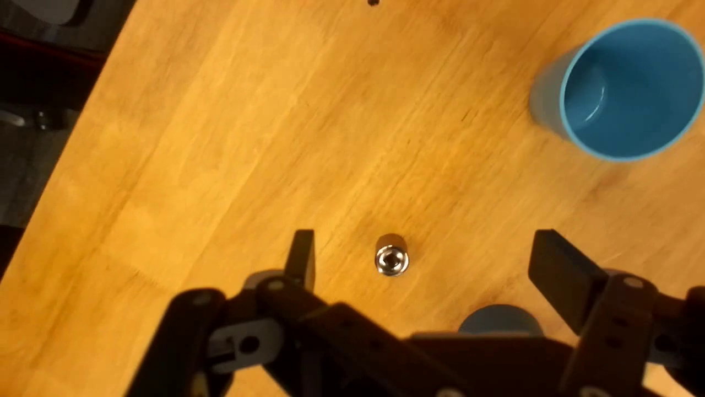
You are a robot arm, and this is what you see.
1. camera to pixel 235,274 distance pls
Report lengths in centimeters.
About 36.2 cm
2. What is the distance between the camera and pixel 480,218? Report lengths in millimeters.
About 330 mm
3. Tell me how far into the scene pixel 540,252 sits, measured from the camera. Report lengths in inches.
About 6.1 in
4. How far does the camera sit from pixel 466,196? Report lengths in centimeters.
About 32.6 cm
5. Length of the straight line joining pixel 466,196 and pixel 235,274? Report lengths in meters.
About 0.212 m
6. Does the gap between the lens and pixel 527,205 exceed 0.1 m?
Yep
